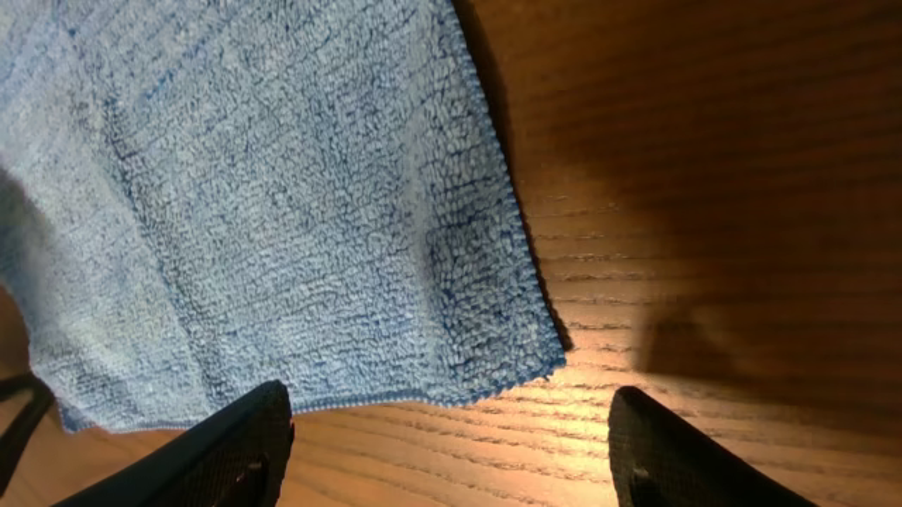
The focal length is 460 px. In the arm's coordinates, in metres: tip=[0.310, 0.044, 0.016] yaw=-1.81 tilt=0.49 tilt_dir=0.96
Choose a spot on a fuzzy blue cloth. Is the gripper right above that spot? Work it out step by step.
Fuzzy blue cloth: pixel (261, 227)
Where the gripper would land: (487, 369)
Gap right in the image ≈ -0.082 m
Gap up in the image ≈ 0.027 m
Image right, in the arm's axes = (cos(yaw), sin(yaw)) = (cos(-1.81), sin(-1.81)) = (-0.237, -0.972)
Image up, in the arm's axes = (-sin(yaw), cos(yaw)) = (0.972, -0.237)
Move = gap right × image right + gap up × image up = -0.082 × (-0.237, -0.972) + 0.027 × (0.972, -0.237) = (0.046, 0.073) m
Target = tip + move = (0.310, 0.044) + (0.046, 0.073) = (0.356, 0.117) m
Length of the move = √(0.046² + 0.073²) = 0.086 m
Lined up (within 0.02 m)? 0.086 ≥ 0.02, so no
